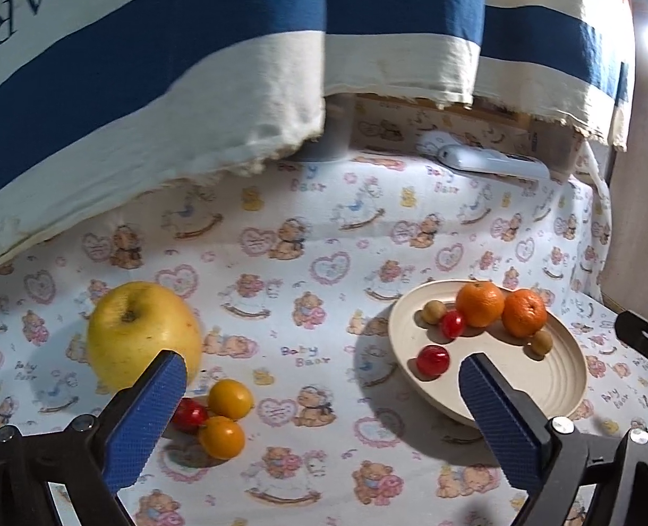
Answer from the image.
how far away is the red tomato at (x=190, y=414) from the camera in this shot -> 7.0 in
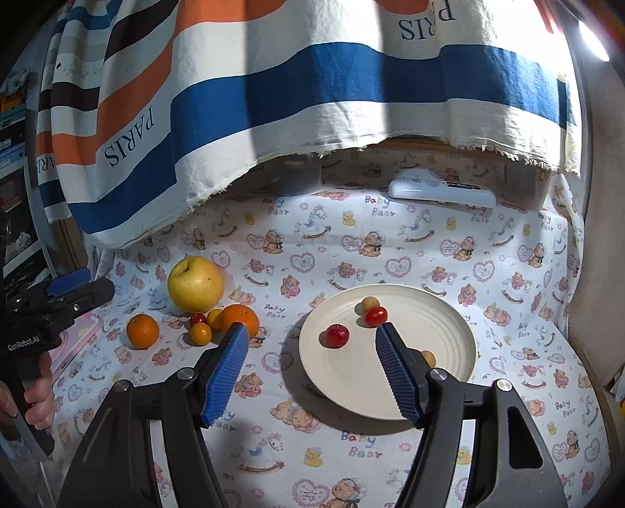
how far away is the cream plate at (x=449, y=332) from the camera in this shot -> 9.6 in
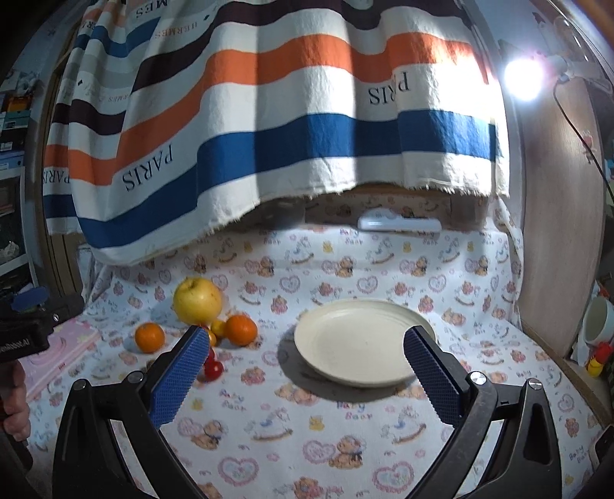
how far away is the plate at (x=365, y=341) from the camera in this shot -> 12.3 in
